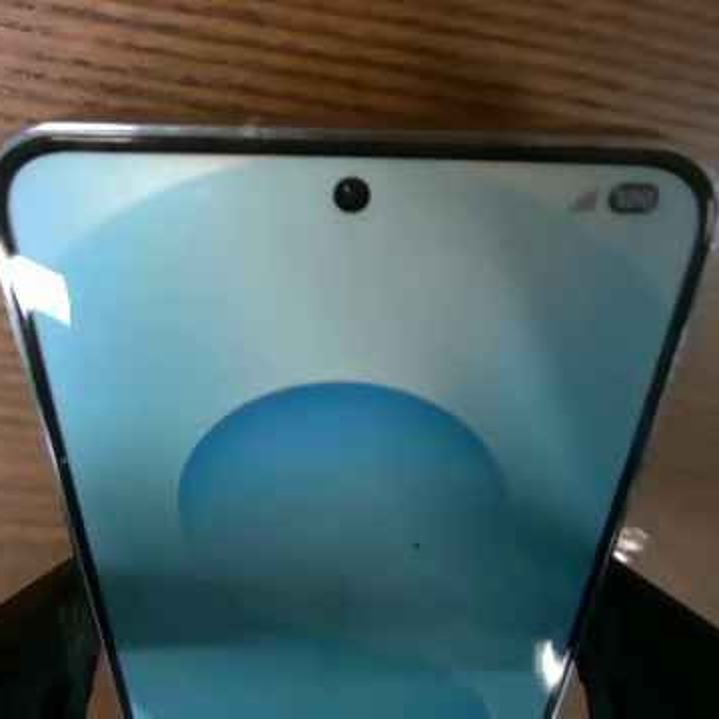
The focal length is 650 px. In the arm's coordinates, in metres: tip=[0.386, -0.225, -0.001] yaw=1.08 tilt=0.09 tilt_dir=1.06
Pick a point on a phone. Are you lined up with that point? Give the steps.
Phone: pixel (350, 320)
Spot straight below the gripper: (334, 590)
Gap right in the picture ≈ 0.001 m
Gap up in the picture ≈ 0.046 m
Picture right, in the arm's axes = (cos(yaw), sin(yaw)) = (cos(1.08), sin(1.08)) = (0.471, 0.882)
Picture up, in the arm's axes = (-sin(yaw), cos(yaw)) = (-0.882, 0.471)
Move = gap right × picture right + gap up × picture up = 0.001 × (0.471, 0.882) + 0.046 × (-0.882, 0.471) = (-0.040, 0.023) m
Target = tip + move = (0.386, -0.225) + (-0.040, 0.023) = (0.346, -0.202) m
Distance to move = √((-0.040)² + 0.023²) = 0.046 m
Lined up (within 0.02 m)? 0.046 ≥ 0.02, so no
